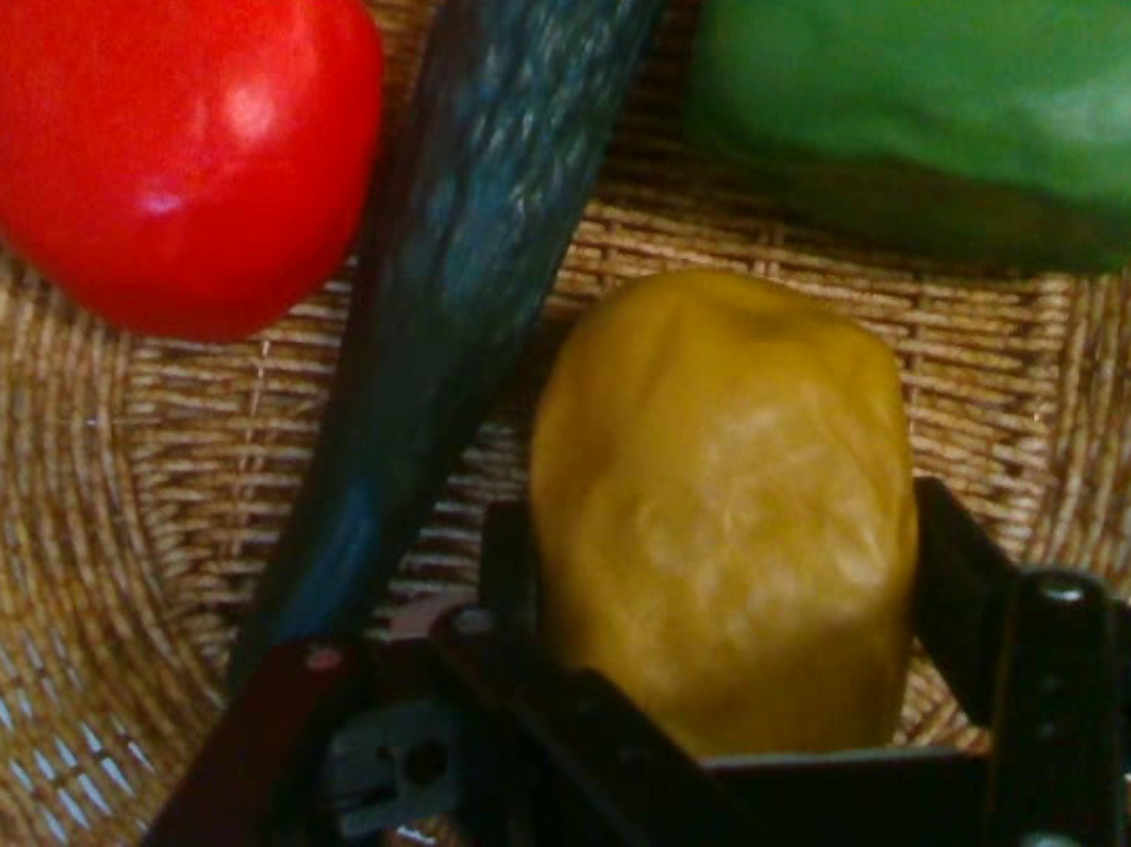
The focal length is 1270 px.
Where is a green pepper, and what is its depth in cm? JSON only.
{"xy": [942, 32], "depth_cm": 17.1}
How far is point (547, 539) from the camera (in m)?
0.168
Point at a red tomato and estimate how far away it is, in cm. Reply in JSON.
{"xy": [158, 93], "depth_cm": 18.7}
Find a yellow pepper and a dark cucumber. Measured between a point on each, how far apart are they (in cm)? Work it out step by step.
Yellow pepper: pixel (728, 497), depth ≈ 15.7 cm
Dark cucumber: pixel (476, 219), depth ≈ 18.9 cm
Difference across the image ≈ 4.9 cm
Depth difference = 18.9 − 15.7 = 3.2 cm
Straight-line distance = √(difference across the image² + depth difference²) = √(4.9² + 3.2²) = 5.9 cm
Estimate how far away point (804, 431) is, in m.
0.160
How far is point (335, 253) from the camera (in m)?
0.210
